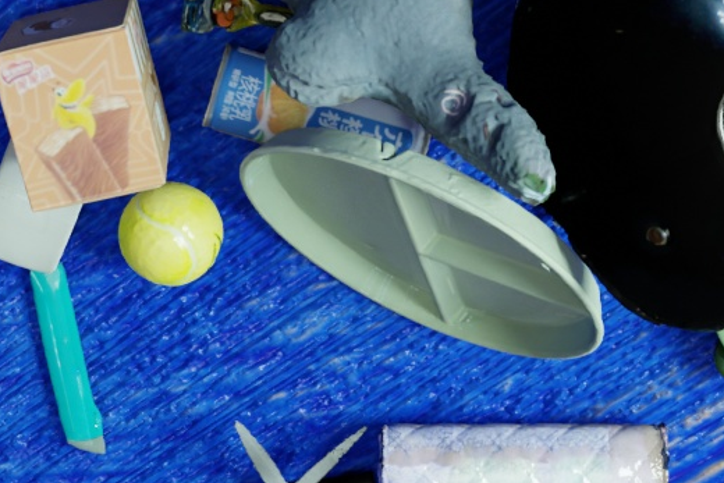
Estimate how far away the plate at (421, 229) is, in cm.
74.3
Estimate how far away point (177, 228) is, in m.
0.77
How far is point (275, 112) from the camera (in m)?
0.76
